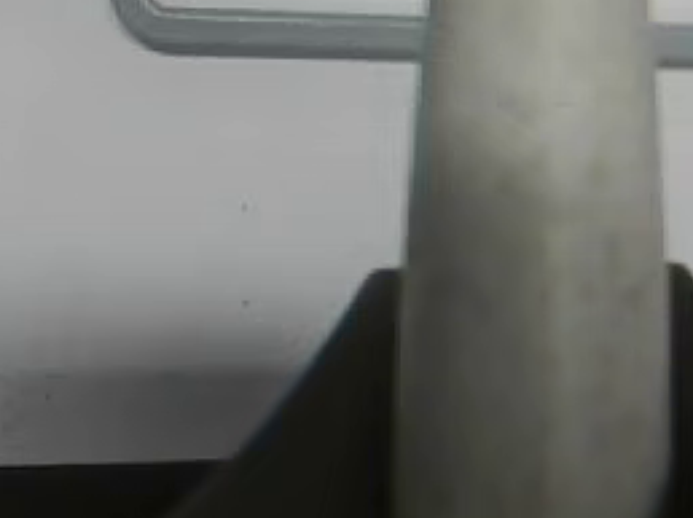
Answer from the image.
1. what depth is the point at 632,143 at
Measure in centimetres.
9.4
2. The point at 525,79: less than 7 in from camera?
Yes
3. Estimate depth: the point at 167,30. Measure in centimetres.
28.3
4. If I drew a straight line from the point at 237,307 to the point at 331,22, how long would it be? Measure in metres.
0.066
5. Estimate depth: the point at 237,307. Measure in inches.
11.8
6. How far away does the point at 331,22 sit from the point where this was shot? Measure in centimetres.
28.3
